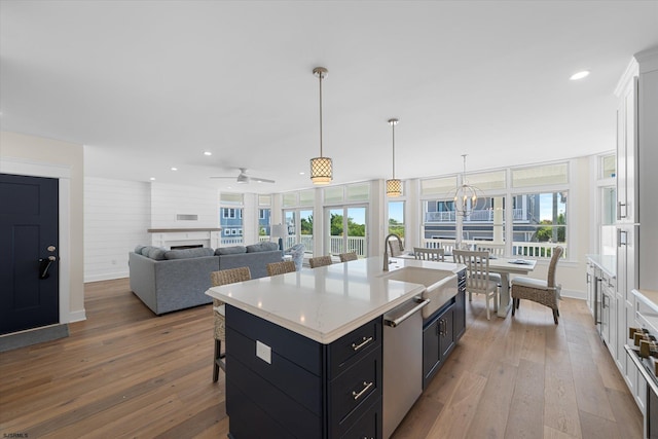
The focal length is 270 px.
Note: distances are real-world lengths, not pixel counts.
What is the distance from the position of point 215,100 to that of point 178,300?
3.04m

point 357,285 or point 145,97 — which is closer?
point 357,285

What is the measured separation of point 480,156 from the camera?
471cm

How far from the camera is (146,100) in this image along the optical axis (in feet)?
8.42

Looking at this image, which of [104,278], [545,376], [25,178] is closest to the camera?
[545,376]

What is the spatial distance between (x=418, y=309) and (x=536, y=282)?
314 cm

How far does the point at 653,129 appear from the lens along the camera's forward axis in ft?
5.99

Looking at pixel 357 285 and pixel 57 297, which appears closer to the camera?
pixel 357 285

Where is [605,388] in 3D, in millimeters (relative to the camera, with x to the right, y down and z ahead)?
(2241, 1369, 2168)

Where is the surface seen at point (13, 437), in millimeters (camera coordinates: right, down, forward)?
(-2041, 1412, 1729)

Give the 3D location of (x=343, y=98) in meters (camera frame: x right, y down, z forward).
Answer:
(0.14, -1.15, 2.54)

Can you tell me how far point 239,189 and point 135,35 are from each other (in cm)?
733

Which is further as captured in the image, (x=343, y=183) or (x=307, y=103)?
(x=343, y=183)

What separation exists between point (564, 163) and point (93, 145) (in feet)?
25.9

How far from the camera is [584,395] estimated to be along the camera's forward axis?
82.2 inches

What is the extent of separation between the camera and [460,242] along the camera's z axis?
6098 millimetres

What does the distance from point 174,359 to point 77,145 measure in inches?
132

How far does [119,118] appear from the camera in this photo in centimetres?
299

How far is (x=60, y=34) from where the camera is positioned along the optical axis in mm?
1668

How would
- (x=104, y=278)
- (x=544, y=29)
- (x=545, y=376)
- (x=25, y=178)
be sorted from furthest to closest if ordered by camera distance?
(x=104, y=278) > (x=25, y=178) > (x=545, y=376) > (x=544, y=29)

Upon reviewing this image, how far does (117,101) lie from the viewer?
2576 mm

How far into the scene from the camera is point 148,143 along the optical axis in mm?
3887

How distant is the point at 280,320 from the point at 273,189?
8.01m
